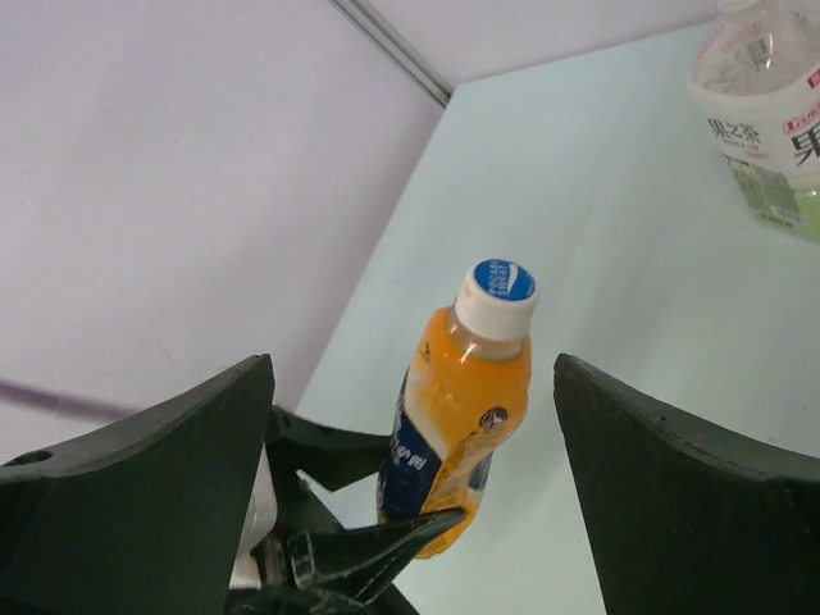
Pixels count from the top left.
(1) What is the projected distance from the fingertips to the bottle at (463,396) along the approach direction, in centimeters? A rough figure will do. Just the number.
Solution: 2
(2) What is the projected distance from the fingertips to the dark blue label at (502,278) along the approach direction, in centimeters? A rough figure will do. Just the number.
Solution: 5
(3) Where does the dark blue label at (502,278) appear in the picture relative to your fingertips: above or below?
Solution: Above.
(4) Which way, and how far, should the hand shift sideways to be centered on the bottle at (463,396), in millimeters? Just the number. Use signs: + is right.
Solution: 21
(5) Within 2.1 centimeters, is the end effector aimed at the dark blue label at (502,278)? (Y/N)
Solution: N.
